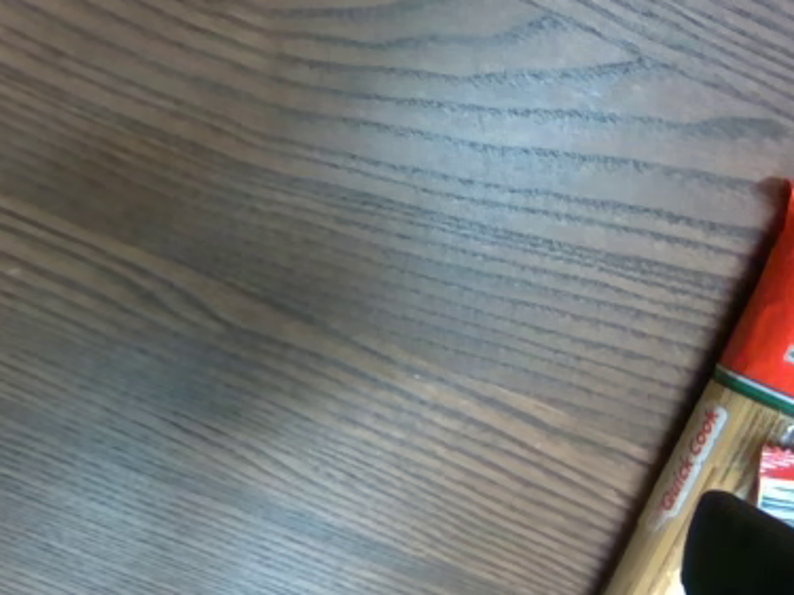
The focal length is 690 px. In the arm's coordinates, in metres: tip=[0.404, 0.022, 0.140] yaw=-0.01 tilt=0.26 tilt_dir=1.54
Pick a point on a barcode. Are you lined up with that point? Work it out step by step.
Barcode: at (786, 498)
Where the gripper would land: (307, 302)
Gap right in the image ≈ 0.151 m
Gap up in the image ≈ -0.052 m
Image right, in the arm's axes = (cos(yaw), sin(yaw)) = (cos(-0.01), sin(-0.01)) = (1.000, -0.010)
Image up, in the arm's axes = (-sin(yaw), cos(yaw)) = (0.010, 1.000)
Move = gap right × image right + gap up × image up = 0.151 × (1.000, -0.010) + (-0.052) × (0.010, 1.000) = (0.150, -0.054) m
Target = tip + move = (0.404, 0.022) + (0.150, -0.054) = (0.554, -0.032) m
Length of the move = √(0.150² + (-0.054)²) = 0.159 m
Lined up (within 0.02 m)? 0.159 ≥ 0.02, so no
